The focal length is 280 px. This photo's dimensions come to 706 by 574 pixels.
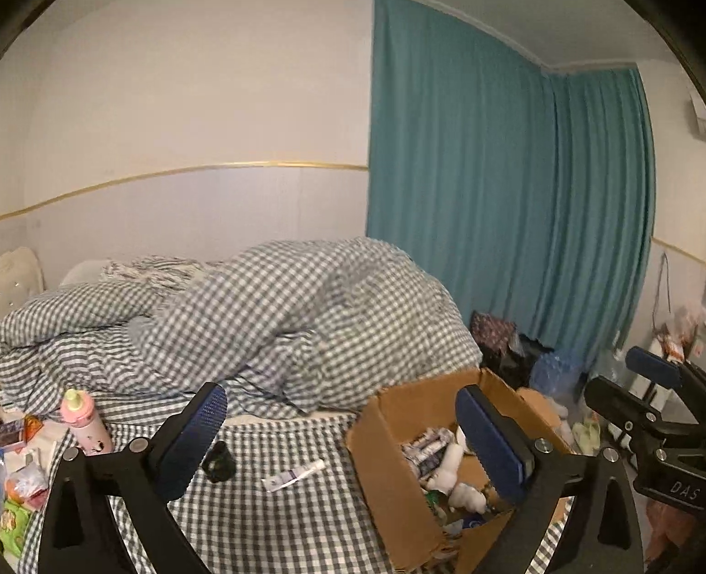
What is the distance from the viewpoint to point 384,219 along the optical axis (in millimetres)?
1491

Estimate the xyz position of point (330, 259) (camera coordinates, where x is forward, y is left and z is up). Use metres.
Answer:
(0.587, 0.047, 0.057)

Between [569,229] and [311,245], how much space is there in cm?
210.0

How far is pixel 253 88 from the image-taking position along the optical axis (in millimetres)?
1028

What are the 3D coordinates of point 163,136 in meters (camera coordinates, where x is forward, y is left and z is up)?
(0.967, 0.877, 0.736)

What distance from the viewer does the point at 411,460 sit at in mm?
402

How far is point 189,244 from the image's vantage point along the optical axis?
1.170 m

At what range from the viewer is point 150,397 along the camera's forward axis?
44.3 centimetres

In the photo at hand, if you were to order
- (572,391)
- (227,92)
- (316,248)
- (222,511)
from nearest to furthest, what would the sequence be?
(222,511)
(316,248)
(227,92)
(572,391)

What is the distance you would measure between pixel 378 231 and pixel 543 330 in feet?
5.662

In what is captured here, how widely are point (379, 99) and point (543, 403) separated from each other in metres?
1.475

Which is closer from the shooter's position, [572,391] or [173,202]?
[173,202]

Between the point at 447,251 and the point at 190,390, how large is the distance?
159.9cm

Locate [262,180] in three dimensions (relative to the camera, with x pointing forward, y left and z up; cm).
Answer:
(119.7, 41.5, 50.0)

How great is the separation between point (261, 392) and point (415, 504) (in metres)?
0.410

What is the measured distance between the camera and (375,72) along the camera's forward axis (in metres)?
1.177

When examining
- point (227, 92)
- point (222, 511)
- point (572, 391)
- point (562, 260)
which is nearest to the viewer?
point (222, 511)

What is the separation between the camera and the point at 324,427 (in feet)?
1.720

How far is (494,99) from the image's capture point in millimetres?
1414

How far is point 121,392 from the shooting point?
0.408 m

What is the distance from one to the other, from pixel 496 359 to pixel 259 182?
1.732 metres

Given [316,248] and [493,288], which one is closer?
[316,248]

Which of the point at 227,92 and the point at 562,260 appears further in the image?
the point at 562,260
